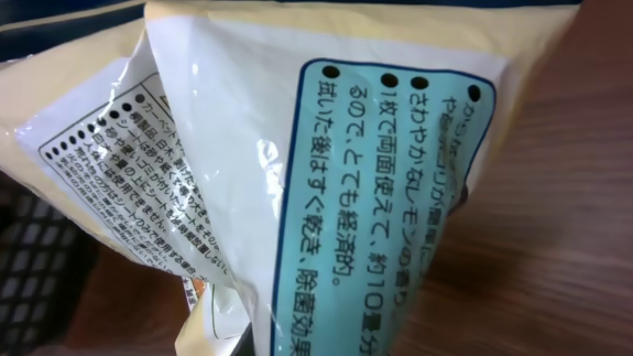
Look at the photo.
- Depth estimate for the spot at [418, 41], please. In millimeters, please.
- 71 millimeters.
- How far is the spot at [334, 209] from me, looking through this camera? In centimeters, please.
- 6.0 centimeters.
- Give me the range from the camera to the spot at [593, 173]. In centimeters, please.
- 24.4 centimeters.
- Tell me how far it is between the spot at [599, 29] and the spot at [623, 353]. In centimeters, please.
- 22.1 centimeters.
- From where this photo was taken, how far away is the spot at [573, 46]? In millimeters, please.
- 271 millimeters.
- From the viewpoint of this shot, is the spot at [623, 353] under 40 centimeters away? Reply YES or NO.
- YES.
